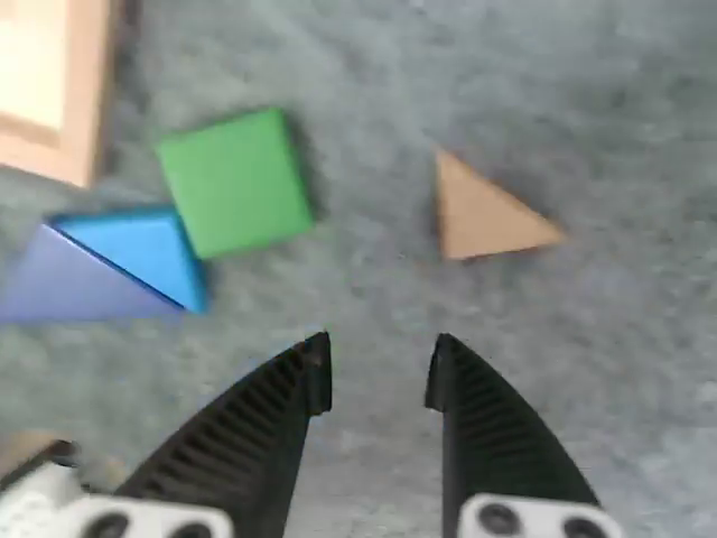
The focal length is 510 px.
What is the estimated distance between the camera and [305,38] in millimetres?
132

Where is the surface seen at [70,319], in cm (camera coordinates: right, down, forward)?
(-9.1, 1.8, 16.4)

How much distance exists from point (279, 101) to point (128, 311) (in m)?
0.082

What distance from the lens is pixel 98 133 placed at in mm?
139

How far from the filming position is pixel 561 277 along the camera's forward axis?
6.26 inches

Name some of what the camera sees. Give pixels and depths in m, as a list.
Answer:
- blue triangle [140, 247]: 0.151 m
- green square [235, 183]: 0.139 m
- purple triangle [67, 293]: 0.159 m
- tan triangle [483, 213]: 0.142 m

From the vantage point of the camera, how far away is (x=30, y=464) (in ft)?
0.663

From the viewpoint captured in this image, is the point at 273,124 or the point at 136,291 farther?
the point at 136,291

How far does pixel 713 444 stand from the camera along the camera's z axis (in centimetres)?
18.5

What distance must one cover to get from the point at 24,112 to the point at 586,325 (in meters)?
0.179

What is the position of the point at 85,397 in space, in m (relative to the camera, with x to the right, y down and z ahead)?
(-0.098, 0.049, 0.187)

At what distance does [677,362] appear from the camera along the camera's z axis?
6.71 inches

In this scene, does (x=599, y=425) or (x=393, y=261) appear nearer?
(x=393, y=261)

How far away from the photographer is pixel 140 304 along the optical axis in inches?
6.32

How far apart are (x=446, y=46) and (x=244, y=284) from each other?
9.2 centimetres

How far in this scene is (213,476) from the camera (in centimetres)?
8.3

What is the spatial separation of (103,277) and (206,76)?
68 millimetres
